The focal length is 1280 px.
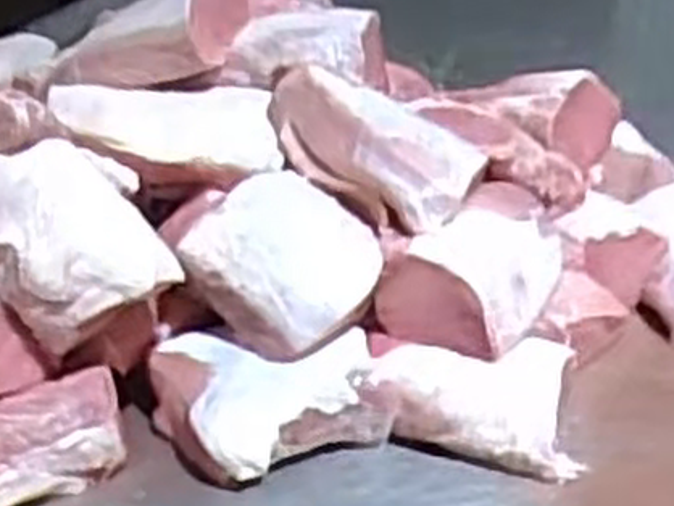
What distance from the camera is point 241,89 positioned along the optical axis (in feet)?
3.578

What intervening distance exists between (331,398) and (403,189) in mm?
179

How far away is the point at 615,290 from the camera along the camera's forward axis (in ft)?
3.466

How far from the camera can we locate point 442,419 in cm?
91.7

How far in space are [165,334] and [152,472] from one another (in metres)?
0.130

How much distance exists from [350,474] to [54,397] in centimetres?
21.7

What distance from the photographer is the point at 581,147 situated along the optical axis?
3.788 feet

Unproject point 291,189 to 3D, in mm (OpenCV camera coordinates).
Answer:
(-36, -50, 1008)

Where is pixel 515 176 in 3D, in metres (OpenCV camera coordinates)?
(0.143, -0.062, 1.059)

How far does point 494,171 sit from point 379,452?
260mm

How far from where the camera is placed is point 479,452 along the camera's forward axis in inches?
35.87

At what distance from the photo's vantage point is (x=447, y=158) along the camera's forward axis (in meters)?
1.015

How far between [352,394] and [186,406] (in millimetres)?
120

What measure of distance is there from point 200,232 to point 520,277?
0.242 metres

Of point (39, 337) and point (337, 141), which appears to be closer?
point (39, 337)

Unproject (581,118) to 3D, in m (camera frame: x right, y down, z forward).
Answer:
(0.211, -0.117, 1.143)

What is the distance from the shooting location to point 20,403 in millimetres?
871

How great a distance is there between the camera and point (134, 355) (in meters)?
0.952

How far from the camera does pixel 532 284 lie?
990mm

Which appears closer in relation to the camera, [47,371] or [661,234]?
[47,371]
